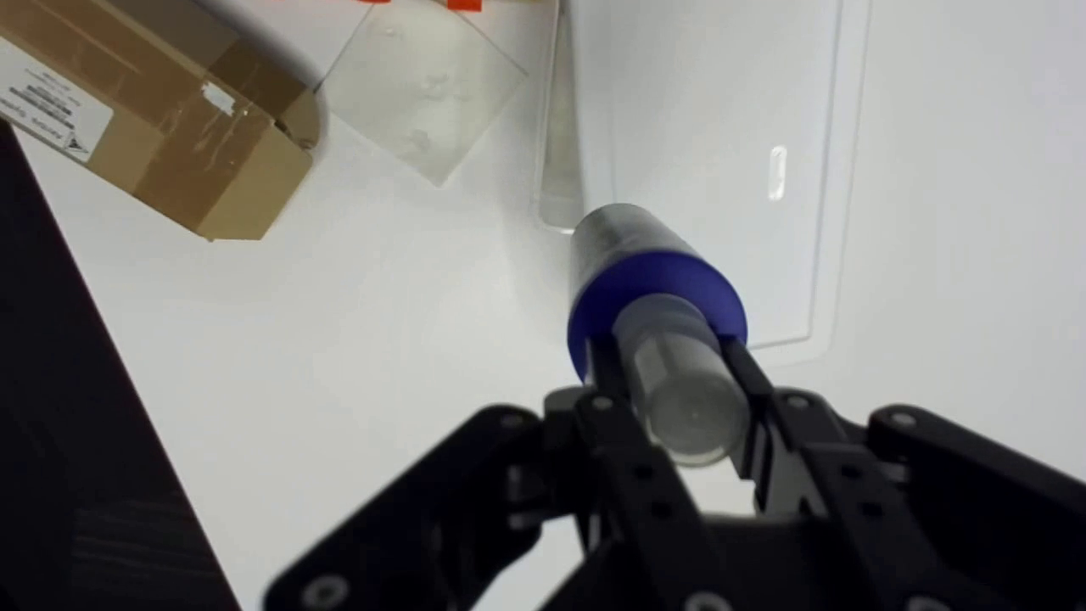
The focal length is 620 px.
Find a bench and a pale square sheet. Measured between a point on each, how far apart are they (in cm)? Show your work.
Bench: at (407, 340), depth ≈ 61.5 cm
Pale square sheet: at (423, 92), depth ≈ 51.4 cm
Gap across the image ≈ 21.3 cm
Depth gap = 61.5 - 51.4 = 10.1 cm
Straight-line distance = √(gap across the image² + depth gap²) = √(21.3² + 10.1²) = 23.6 cm
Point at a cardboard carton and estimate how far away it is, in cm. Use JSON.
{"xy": [196, 118], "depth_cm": 44.4}
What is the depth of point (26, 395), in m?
1.436
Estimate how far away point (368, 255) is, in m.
0.570
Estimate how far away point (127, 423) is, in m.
1.503
